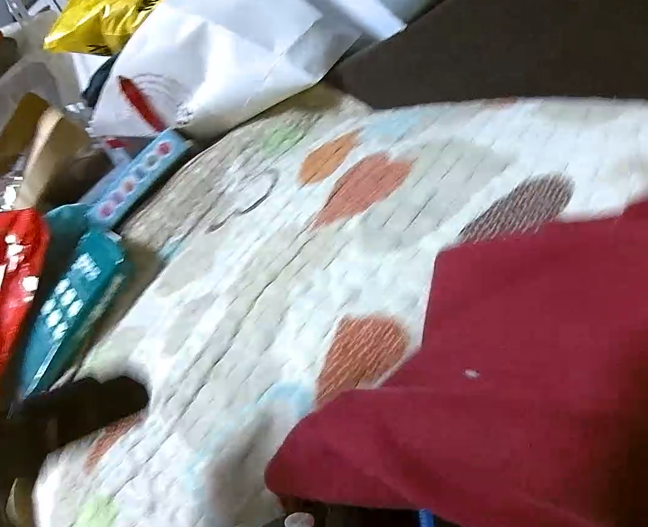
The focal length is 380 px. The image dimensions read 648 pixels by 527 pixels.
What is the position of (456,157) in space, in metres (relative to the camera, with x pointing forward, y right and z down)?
(0.281, 0.100, -0.088)

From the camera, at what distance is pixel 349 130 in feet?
1.556

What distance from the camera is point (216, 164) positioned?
59.3 cm

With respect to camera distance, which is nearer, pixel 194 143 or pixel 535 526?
pixel 535 526

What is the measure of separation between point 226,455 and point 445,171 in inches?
9.57

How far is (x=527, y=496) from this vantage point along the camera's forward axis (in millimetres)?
63

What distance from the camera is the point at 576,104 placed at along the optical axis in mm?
266

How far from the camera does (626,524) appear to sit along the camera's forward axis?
0.180 feet

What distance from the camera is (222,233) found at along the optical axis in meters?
0.420

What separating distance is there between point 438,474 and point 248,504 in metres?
0.116

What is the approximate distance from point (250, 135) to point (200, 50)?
0.183 m

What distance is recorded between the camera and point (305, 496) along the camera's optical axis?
0.293 ft

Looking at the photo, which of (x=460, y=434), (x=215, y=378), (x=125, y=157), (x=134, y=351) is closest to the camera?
(x=460, y=434)

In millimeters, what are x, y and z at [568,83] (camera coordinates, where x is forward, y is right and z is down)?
(300, 234, -203)

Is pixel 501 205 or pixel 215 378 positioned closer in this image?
pixel 501 205

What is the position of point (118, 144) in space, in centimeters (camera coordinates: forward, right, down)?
(70.7, -44.1, -27.6)

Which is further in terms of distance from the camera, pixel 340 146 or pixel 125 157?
pixel 125 157

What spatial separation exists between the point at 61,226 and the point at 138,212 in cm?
14.1

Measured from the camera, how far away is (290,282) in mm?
272

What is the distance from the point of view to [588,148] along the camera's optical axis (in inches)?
7.97

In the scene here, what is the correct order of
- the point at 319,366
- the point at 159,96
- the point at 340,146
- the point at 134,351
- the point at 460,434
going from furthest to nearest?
the point at 159,96 → the point at 340,146 → the point at 134,351 → the point at 319,366 → the point at 460,434

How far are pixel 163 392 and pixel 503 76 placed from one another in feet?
1.497

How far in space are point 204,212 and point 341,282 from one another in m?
0.357
